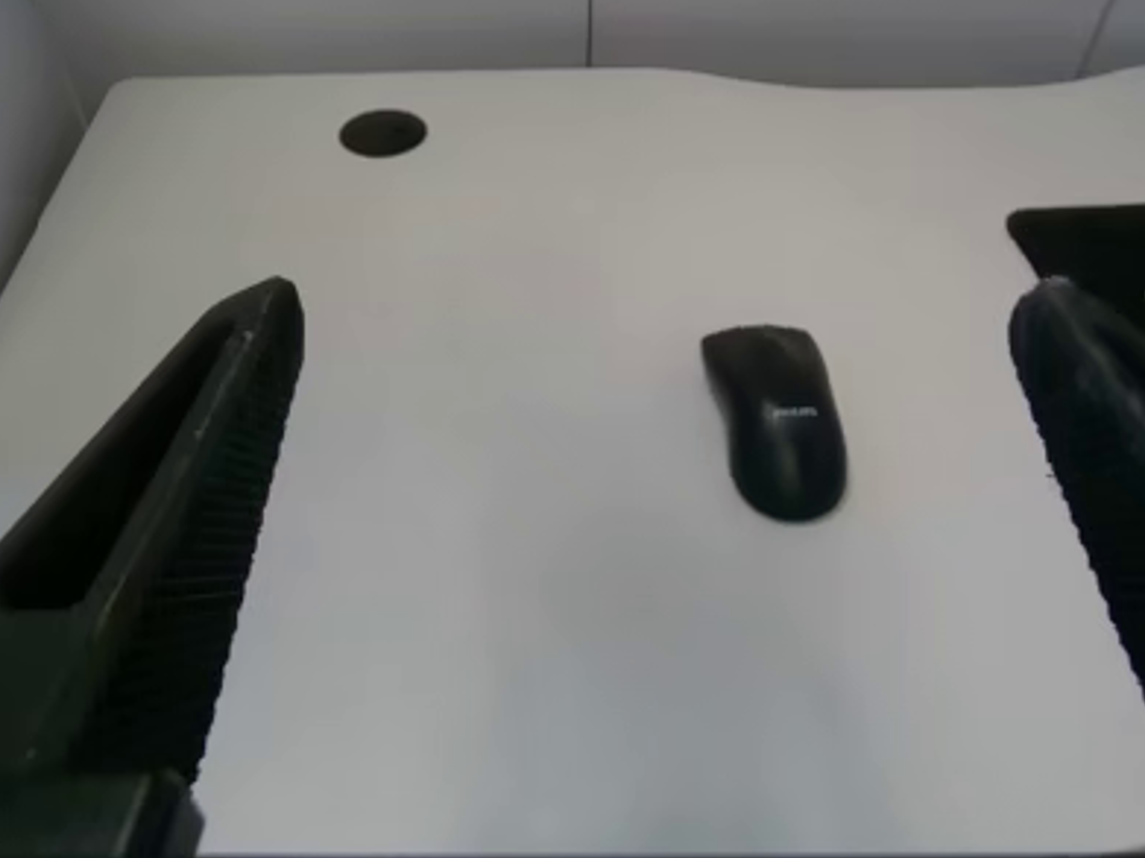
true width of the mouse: 51 mm
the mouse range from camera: 454 mm
